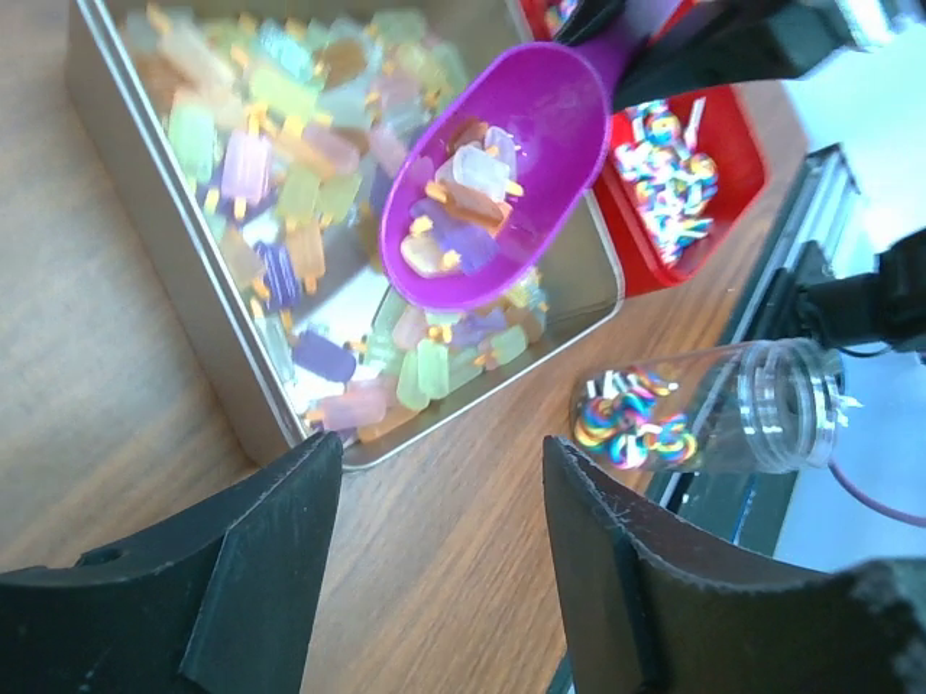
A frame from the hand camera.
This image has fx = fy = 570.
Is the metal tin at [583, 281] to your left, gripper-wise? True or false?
False.
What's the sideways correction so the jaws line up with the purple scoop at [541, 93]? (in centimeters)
Right: 3.6 cm.
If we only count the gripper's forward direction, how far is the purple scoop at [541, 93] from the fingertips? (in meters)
0.140 m.
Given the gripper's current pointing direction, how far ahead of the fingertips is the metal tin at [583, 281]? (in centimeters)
14.6 cm.
